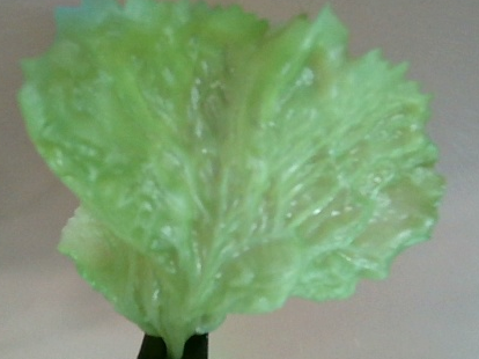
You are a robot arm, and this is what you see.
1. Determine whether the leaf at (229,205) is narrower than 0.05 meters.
No.
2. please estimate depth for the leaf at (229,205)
Roughly 133 millimeters.
